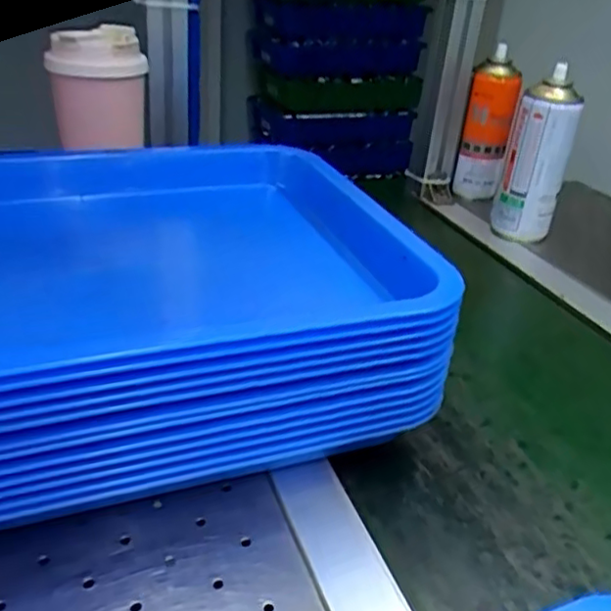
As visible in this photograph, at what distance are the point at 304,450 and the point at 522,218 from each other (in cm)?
43.7

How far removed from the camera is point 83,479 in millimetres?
315

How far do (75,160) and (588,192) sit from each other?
5.205 ft

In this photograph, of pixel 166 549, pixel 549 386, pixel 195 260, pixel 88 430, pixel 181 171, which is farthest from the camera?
pixel 195 260

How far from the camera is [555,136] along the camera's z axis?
652 mm

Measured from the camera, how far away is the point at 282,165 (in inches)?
21.56

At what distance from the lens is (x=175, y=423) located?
12.44 inches

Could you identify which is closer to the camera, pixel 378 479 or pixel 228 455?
pixel 228 455

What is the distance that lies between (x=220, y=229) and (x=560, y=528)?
36.8cm

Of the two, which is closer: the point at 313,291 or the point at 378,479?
the point at 378,479

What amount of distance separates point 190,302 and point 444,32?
0.398 meters

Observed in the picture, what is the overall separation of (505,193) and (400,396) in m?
0.407

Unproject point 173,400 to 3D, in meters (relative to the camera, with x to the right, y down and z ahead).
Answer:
(-0.062, 0.045, 0.309)

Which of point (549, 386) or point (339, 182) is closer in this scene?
point (549, 386)

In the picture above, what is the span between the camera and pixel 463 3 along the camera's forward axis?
71.0 centimetres

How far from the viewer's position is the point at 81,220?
55.6cm

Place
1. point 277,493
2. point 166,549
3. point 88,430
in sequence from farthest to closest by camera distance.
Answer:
point 277,493, point 166,549, point 88,430

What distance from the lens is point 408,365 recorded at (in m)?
0.352

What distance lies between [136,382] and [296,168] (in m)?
0.302

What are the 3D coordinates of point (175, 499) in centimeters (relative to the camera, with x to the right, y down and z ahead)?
(-7.2, 10.8, 36.2)

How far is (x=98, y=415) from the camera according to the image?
298 mm

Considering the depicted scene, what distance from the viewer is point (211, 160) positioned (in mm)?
540

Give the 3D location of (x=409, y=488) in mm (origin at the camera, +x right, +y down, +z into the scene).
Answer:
(62, 108, 385)
